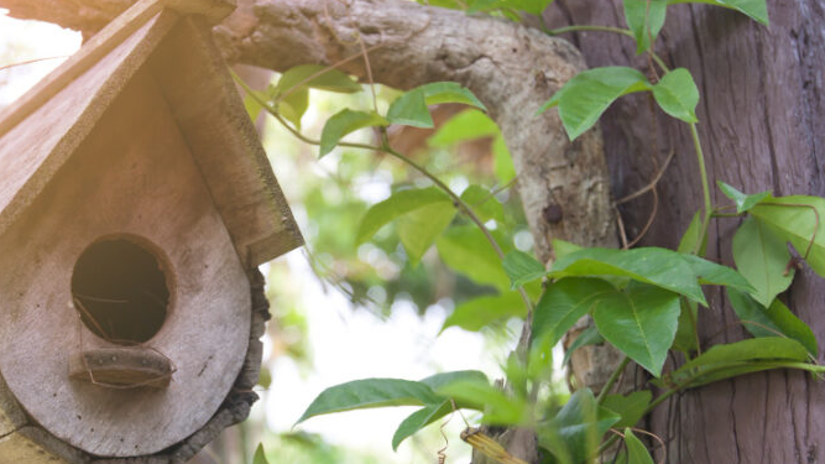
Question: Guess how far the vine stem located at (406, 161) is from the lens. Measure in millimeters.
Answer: It's roughly 761 mm from the lens.

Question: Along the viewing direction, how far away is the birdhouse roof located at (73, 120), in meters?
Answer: About 0.65 m from the camera.

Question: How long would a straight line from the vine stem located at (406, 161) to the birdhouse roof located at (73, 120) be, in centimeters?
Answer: Best guess: 20 cm.

